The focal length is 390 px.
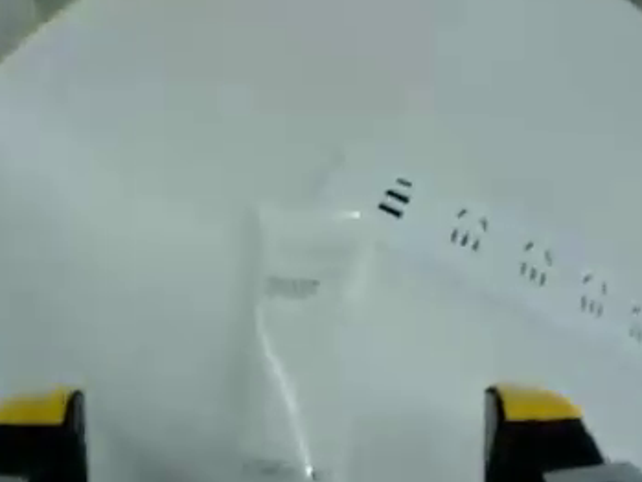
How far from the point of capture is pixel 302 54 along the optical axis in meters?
0.265

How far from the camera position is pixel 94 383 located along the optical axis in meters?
0.154

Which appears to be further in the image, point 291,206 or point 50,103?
point 50,103

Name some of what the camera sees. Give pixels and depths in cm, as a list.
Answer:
- white table (80, 135): 23.3 cm
- white skincare tube (284, 405): 15.3 cm
- white power strip (532, 282): 17.8 cm

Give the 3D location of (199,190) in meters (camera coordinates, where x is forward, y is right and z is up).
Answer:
(0.206, -0.067, 0.028)

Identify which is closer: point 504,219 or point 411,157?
point 504,219

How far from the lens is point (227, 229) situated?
19.4cm

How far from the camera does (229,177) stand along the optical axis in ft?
0.690

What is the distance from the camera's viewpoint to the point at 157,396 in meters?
0.153

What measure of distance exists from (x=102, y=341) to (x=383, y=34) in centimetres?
29.4

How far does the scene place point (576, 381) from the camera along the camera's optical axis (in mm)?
153

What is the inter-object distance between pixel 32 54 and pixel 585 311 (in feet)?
1.774

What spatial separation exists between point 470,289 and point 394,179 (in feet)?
0.238

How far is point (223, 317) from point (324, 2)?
29.2 centimetres

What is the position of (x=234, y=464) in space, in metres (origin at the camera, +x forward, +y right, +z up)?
(0.141, -0.034, -0.095)

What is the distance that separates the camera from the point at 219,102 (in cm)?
24.1

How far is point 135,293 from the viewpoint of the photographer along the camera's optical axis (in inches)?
6.97
